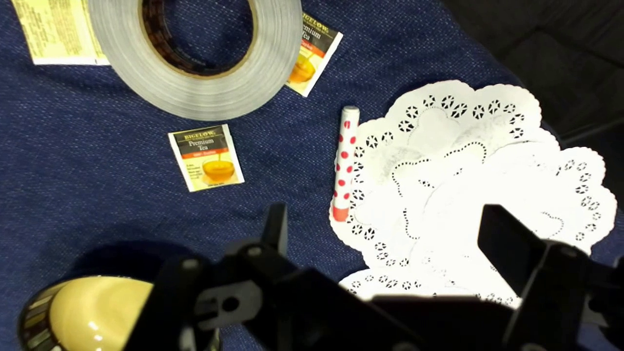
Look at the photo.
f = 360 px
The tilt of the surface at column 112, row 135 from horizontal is 0°.
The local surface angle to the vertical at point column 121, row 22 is 84°.
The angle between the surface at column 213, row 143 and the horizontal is 2°.
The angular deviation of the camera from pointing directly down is 29°.
